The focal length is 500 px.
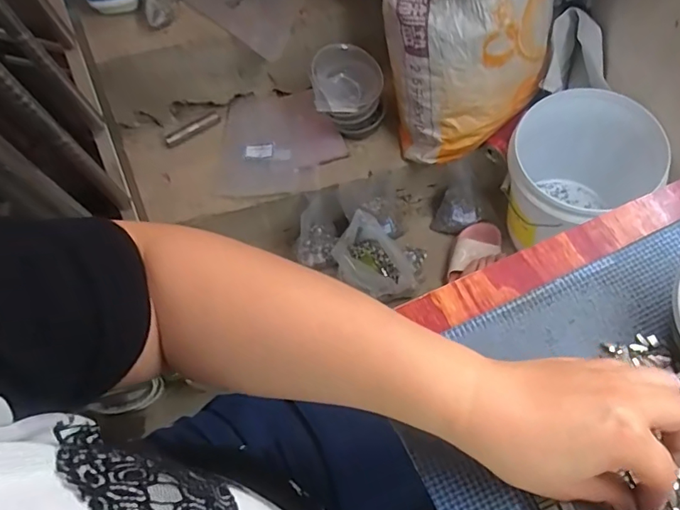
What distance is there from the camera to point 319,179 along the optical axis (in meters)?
1.035

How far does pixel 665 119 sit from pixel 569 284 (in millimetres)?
707

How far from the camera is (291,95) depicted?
1149mm

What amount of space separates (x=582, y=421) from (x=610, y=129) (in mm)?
933

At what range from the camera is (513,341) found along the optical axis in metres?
0.331

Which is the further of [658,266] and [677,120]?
[677,120]

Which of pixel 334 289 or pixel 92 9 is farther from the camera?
pixel 92 9

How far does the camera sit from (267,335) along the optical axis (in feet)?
0.971

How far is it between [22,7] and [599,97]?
99.8 centimetres

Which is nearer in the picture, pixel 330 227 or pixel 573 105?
pixel 573 105

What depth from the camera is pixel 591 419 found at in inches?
8.75

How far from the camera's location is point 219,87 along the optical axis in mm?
1135

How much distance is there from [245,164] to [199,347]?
2.721 ft

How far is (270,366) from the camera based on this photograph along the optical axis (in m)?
0.301

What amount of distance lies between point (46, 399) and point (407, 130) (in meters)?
0.870

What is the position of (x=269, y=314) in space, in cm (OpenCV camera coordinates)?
(-3.8, 3.5, 29.6)

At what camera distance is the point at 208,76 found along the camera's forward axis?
111.0cm

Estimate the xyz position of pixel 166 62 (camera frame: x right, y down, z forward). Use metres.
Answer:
(-0.319, -0.363, 1.059)

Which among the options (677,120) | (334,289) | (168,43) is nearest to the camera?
(334,289)

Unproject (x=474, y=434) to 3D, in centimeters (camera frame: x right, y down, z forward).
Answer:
(6.8, 9.0, 23.9)

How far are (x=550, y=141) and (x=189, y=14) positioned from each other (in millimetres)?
748

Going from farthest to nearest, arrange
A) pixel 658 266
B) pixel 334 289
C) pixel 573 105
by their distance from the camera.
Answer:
pixel 573 105
pixel 658 266
pixel 334 289

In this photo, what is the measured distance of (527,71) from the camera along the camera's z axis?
86.8 centimetres
